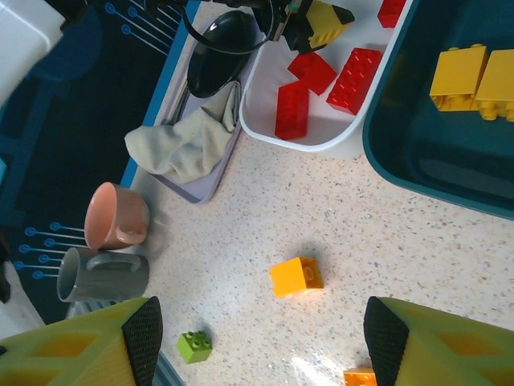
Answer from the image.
**Give me the longest visible dimension of the yellow lego at (295, 277).**
47 mm

**Not the pixel distance, the real one: how far is the dark teal container at (452, 157) from the yellow lego at (295, 277)?**
175 mm

**The yellow lego at (295, 277) — how wide is it in reality?**
32 mm

**Can you tell how far the white container at (329, 129) is from the camera?**
354 mm

